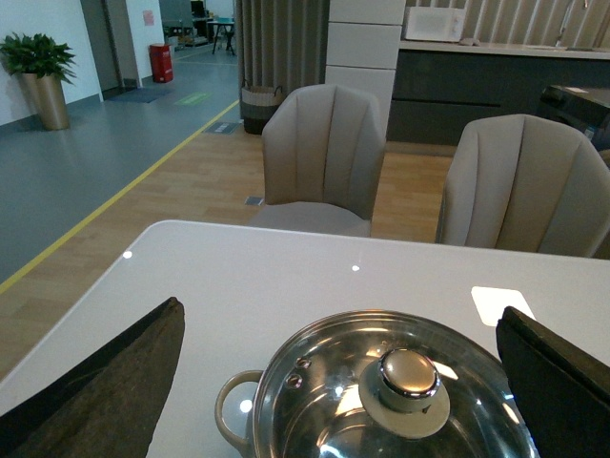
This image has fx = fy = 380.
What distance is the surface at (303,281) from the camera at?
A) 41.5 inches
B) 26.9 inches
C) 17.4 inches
B)
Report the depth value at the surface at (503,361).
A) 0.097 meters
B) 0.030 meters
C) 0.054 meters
A)
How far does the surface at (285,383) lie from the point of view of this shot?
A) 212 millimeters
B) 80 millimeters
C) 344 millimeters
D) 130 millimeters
C)
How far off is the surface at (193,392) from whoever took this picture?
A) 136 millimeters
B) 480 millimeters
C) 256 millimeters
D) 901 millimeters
B)
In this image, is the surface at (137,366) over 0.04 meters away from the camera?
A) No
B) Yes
B)
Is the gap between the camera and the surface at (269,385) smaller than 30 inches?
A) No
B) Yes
B)
